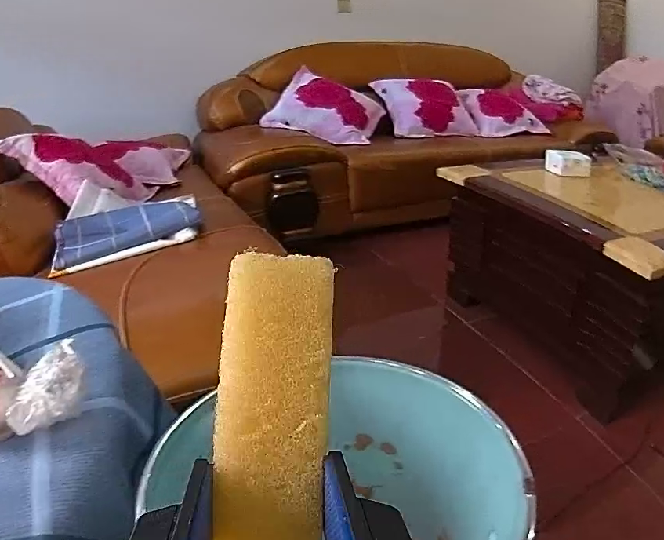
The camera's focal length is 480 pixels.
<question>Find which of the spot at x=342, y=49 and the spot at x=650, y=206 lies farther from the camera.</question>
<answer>the spot at x=342, y=49</answer>
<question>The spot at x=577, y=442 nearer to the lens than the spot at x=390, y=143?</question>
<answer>yes</answer>
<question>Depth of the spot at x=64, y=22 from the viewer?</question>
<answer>2.04 metres</answer>
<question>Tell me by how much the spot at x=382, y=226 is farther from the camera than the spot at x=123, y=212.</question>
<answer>0.89 metres</answer>
